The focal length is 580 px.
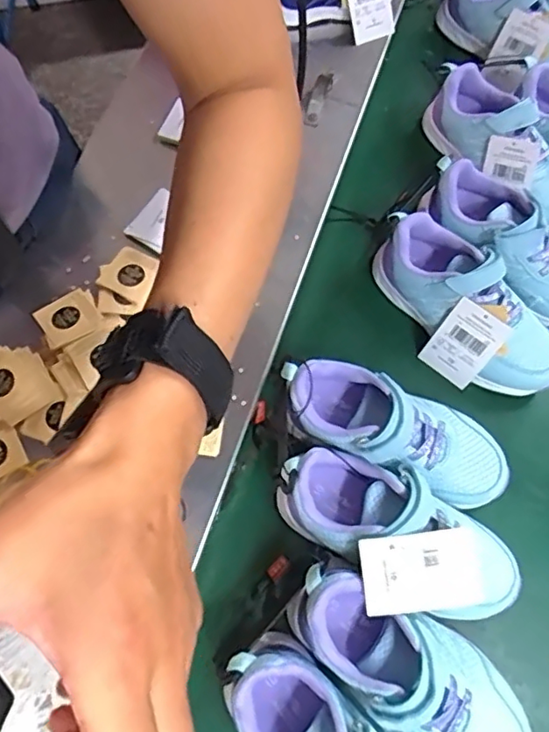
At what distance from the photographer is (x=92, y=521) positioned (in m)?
0.197

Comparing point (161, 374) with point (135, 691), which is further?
point (161, 374)

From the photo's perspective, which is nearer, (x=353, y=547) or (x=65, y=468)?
(x=65, y=468)

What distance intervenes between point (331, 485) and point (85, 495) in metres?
0.288

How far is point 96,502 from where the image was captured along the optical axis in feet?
0.660

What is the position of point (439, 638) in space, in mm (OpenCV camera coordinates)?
(114, 188, 411)

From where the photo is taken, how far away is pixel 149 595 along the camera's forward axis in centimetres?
19.5

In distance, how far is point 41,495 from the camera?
7.68 inches

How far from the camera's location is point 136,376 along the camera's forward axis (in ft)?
0.754

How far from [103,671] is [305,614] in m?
0.248

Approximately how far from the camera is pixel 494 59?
0.594 meters

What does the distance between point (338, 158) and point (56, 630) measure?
19.65 inches

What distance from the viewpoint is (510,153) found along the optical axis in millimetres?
516

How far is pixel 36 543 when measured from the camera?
0.609 ft

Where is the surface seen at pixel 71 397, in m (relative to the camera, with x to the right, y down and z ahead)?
(-0.159, 0.024, 0.467)

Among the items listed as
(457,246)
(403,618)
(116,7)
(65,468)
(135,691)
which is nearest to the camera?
(135,691)

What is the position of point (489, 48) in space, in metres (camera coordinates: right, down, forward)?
(0.236, -0.348, 0.601)

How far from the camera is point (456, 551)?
16.04 inches

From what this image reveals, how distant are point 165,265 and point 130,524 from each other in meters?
0.115

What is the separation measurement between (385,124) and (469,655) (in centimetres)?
50.0

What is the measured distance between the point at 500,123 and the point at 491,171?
0.045 m

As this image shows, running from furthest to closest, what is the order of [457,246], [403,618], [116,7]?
[116,7]
[457,246]
[403,618]

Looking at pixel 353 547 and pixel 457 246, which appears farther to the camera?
pixel 457 246
